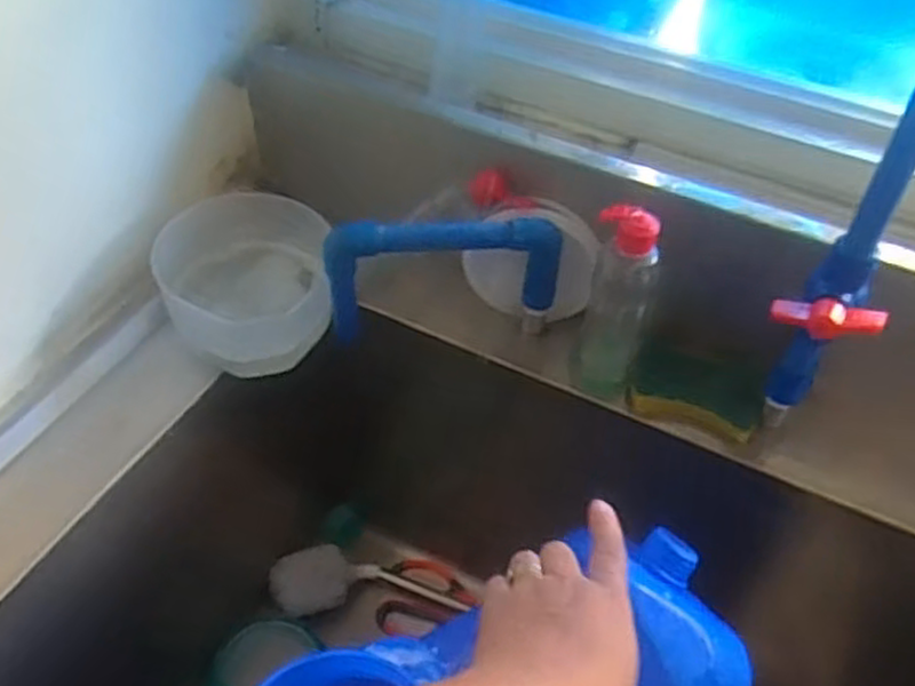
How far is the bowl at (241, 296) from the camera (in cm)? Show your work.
Edge pixels: (241, 192), (241, 378)
Actual size ≈ 15.1 cm
Apparent size = 378 − 192 = 186 px
Focal length ≈ 810 px
Distance from the camera = focal length × actual size / apparent size = 810 × 15.1 / 186 = 65.8 cm
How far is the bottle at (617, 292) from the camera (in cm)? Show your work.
Edge pixels: (639, 207), (602, 400)
Actual size ≈ 14.8 cm
Apparent size = √((639 − 602)² + (400 − 207)²) = 197 px
Distance from the camera = focal length × actual size / apparent size = 810 × 14.8 / 197 = 60.9 cm
